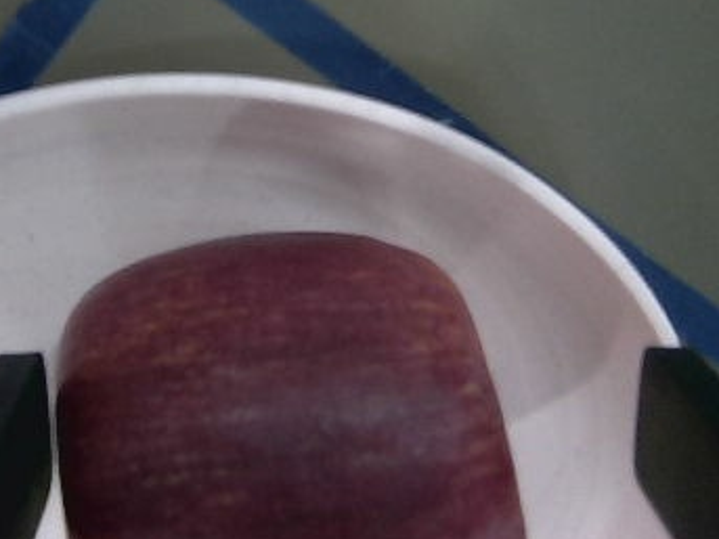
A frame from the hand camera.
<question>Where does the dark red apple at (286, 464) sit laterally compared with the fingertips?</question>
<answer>For the dark red apple at (286, 464): 0.8 cm to the left.</answer>
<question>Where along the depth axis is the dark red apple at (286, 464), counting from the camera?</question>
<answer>Close to 13.2 cm.</answer>
